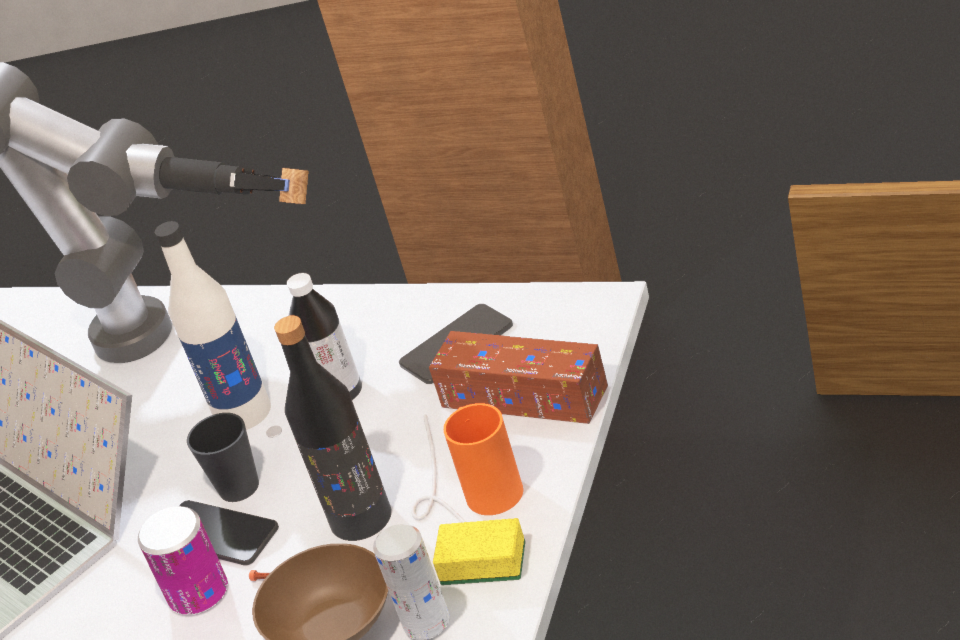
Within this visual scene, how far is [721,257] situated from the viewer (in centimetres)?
380.8

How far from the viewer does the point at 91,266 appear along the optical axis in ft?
7.739

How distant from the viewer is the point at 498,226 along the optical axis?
11.409 feet

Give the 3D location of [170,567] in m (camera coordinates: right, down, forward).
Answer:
(-0.347, 0.278, 1.993)

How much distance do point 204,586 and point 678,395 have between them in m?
1.642

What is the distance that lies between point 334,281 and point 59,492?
6.127ft

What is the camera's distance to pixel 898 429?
3.288 meters

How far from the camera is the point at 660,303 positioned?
147.01 inches

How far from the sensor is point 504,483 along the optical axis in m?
2.039

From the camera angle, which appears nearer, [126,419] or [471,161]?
[126,419]

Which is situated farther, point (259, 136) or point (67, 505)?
point (259, 136)

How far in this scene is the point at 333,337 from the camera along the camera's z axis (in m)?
2.224

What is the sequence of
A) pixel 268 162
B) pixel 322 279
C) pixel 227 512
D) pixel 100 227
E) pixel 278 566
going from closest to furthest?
pixel 278 566, pixel 227 512, pixel 100 227, pixel 322 279, pixel 268 162

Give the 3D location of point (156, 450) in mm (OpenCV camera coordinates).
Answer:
(-418, 169, 2295)

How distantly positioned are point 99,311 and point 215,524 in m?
0.439

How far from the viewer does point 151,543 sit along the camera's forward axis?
1991mm

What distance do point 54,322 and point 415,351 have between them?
1.949ft

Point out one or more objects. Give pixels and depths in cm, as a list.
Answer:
- bottle (323, 332): 221.0 cm
